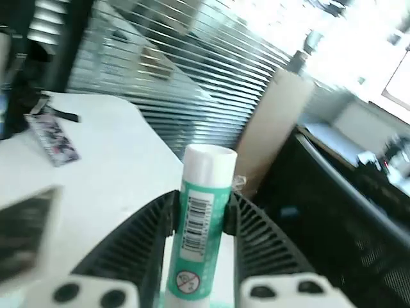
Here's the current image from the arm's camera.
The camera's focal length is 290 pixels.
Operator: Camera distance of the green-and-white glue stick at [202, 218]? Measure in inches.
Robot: 4.9 inches
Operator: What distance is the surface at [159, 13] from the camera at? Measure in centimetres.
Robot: 74.5 centimetres
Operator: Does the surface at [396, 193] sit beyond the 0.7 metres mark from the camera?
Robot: yes
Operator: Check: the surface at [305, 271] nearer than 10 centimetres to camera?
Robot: yes
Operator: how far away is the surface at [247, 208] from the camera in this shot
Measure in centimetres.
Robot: 12.0 centimetres
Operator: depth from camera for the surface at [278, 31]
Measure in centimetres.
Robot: 107.5 centimetres
